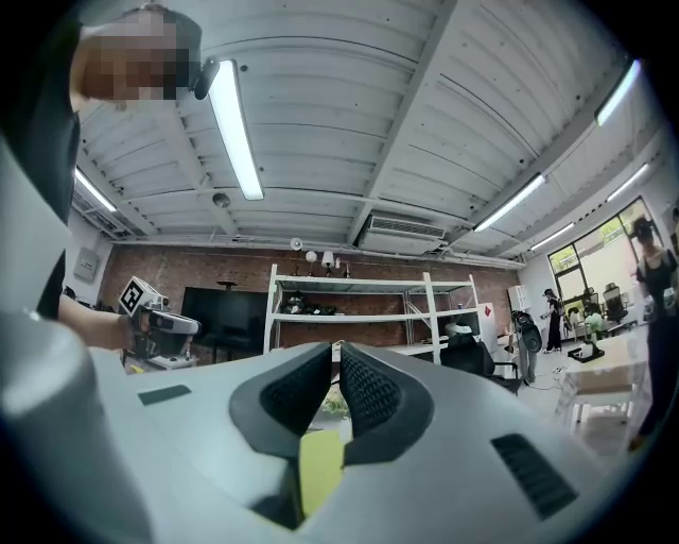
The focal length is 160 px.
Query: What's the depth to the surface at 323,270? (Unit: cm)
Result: 261.3 centimetres or so.
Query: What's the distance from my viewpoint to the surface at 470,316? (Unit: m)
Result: Roughly 2.222 metres from the viewpoint.
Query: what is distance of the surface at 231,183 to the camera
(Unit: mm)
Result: It's about 1685 millimetres away.
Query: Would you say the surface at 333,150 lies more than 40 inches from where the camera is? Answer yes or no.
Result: yes
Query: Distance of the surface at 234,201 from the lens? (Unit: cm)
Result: It's about 200.6 centimetres away.
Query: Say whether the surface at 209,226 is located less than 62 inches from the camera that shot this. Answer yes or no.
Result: no
